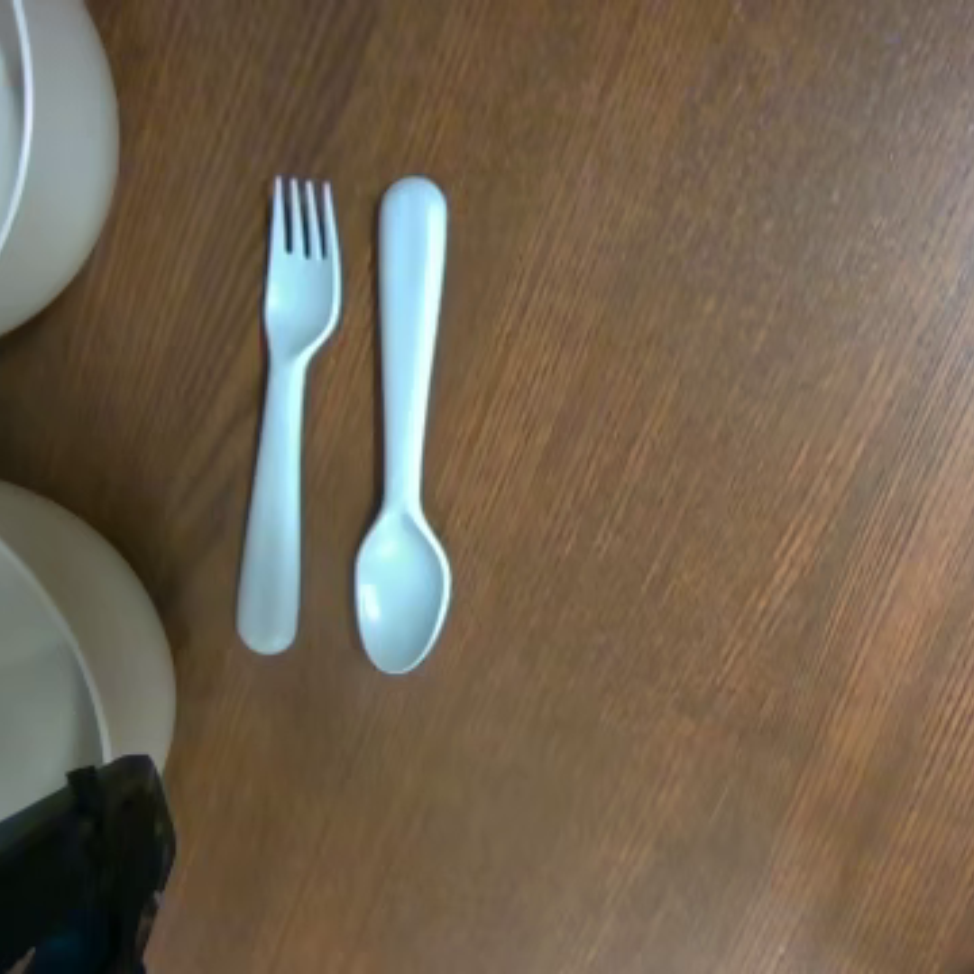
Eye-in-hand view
Q: Which horizontal and vertical shift centers the end effector on the fork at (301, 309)?
A: 9.7cm to the left; 0.3cm up
